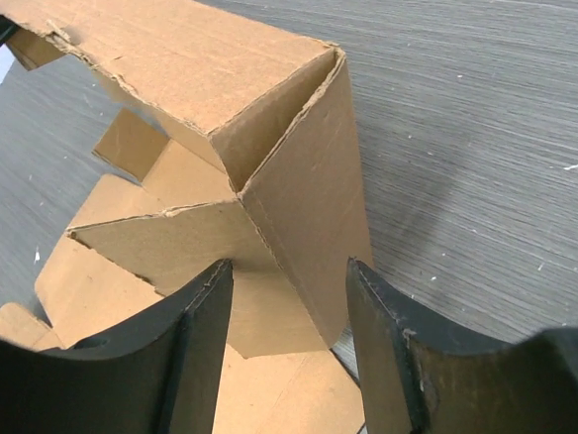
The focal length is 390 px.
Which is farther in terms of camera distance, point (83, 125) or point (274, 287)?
point (83, 125)

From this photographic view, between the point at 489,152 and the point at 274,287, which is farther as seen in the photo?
the point at 489,152

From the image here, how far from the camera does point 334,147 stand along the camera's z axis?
0.14 metres

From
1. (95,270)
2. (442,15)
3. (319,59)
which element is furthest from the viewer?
(95,270)

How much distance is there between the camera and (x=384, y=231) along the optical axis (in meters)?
0.28

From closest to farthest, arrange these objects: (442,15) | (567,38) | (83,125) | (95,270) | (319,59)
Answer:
(319,59), (567,38), (442,15), (95,270), (83,125)

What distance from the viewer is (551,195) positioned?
23.9 cm

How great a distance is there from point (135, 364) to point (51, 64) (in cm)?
65.4

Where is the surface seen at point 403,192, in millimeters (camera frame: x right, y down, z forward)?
(83, -18, 282)

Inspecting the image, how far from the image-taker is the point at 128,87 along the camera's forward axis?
12.9cm

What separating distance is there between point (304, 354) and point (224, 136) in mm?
215

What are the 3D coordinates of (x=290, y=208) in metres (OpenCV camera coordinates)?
(0.001, -0.003, 0.136)

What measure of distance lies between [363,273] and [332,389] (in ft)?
0.58

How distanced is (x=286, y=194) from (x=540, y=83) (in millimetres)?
231

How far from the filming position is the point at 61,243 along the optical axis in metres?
0.44

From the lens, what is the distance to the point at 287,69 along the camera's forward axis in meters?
0.12

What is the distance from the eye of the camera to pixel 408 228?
274 millimetres

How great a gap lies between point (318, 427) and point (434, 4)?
335 millimetres

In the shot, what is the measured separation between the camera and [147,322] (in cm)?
8.7

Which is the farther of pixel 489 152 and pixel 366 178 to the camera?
pixel 366 178

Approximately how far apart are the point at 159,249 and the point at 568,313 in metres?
0.23

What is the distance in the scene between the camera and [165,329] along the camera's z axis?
0.08 metres

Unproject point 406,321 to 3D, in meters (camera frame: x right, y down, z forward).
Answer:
(0.026, 0.023, 0.085)
